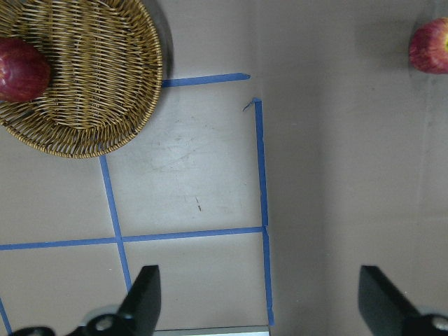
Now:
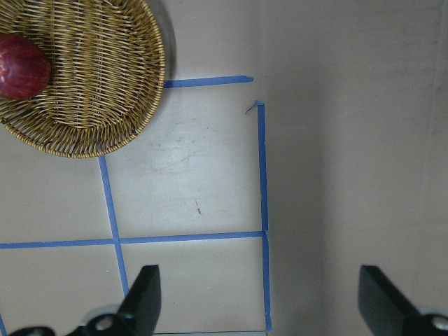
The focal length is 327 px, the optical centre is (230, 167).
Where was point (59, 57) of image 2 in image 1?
[58, 60]
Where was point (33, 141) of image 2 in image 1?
[34, 143]
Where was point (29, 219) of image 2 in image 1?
[33, 220]
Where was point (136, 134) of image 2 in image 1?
[136, 133]
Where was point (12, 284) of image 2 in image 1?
[17, 284]
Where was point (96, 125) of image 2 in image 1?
[96, 126]
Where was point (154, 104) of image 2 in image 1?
[152, 103]
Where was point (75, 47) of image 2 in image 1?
[74, 50]
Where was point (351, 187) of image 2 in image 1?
[349, 181]
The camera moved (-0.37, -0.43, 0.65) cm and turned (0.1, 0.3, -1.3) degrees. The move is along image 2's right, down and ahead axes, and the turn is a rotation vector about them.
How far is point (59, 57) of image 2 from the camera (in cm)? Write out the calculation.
Match in image 1: (58, 60)
Lens distortion: small
With the camera's turn undone = (58, 60) rotated by (-0.1, -0.3, 1.3) degrees = (58, 56)
Shift in x = 58 - 59 = -1 px, too small to triangulate
Depth by eye: about 44.1 cm
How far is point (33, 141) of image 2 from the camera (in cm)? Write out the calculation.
Match in image 1: (34, 143)
Lens distortion: small
With the camera's turn undone = (34, 143) rotated by (-0.1, -0.3, 1.3) degrees = (32, 139)
Shift in y = 139 - 141 = -2 px, too small to triangulate
Depth by eye: about 44.7 cm
